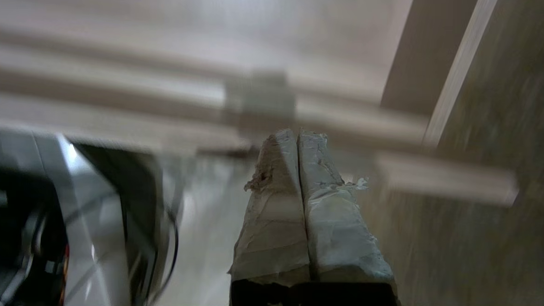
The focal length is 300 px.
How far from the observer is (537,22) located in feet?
1.033

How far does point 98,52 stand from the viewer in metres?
0.341

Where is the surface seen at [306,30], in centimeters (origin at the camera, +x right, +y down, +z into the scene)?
(4.1, -14.4, 35.0)

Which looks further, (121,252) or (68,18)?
(121,252)

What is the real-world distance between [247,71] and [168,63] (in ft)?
0.305

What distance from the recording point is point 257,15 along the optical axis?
34.0 centimetres

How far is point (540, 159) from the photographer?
11.45 inches

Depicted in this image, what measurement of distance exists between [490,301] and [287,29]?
1.253 ft

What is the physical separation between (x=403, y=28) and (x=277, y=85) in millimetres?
164

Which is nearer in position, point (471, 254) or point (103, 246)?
point (471, 254)

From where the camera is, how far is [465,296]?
0.357m

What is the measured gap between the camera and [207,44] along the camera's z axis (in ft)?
1.142

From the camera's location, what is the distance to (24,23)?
1.082ft

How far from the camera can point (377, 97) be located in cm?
38.1

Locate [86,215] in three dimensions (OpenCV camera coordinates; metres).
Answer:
(-0.290, 0.098, 0.457)

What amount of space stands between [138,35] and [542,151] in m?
0.446

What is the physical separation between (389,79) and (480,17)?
0.123m

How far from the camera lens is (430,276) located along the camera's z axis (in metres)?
0.426

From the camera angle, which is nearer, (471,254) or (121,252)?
(471,254)

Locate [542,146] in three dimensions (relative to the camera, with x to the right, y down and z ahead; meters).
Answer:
(0.268, -0.007, 0.291)

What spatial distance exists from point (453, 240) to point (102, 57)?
0.494 metres
